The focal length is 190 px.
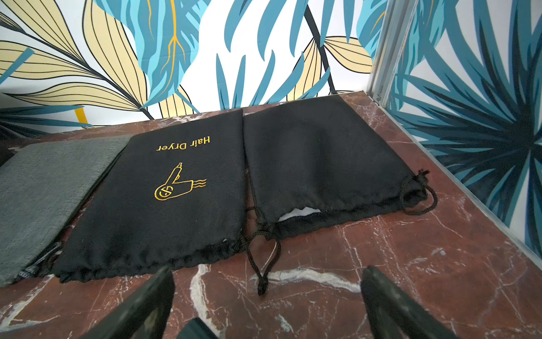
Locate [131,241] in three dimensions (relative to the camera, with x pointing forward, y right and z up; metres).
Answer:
(0.208, -0.147, -0.076)

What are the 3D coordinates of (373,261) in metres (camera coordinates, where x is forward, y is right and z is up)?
(0.182, 0.102, -0.084)

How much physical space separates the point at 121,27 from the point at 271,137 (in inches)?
13.24

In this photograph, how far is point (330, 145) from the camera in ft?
0.885

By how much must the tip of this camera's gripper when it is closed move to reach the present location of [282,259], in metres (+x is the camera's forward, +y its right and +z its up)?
(0.096, 0.016, -0.036)

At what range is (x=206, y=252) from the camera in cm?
19.0

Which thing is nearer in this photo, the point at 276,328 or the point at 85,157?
the point at 276,328

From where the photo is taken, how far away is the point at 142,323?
0.242ft

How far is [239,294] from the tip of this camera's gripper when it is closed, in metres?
0.101

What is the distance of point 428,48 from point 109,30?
1.840 feet

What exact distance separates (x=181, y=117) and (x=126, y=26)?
168mm

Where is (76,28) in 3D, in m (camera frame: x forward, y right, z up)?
(0.341, -0.341, 0.232)

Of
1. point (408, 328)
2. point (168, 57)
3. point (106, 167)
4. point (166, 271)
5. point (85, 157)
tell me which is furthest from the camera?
point (168, 57)

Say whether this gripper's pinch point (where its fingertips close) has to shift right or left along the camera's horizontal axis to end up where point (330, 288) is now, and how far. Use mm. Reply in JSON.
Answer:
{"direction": "right", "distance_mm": 56}

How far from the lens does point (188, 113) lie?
0.456 m

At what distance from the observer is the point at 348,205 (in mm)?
200

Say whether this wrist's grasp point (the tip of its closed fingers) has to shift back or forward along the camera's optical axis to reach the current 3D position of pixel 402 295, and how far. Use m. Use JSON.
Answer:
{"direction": "back", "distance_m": 0.023}

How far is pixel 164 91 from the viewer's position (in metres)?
0.419

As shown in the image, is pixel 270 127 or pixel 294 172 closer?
pixel 294 172

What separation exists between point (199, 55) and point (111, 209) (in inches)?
11.93

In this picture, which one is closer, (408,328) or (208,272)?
(408,328)

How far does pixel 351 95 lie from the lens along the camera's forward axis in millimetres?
405

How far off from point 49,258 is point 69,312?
3.02 inches

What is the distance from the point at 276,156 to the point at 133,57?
352 millimetres

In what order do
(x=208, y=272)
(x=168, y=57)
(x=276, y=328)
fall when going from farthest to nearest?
(x=168, y=57), (x=208, y=272), (x=276, y=328)

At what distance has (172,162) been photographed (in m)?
0.300

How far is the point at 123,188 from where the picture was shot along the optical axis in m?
0.266
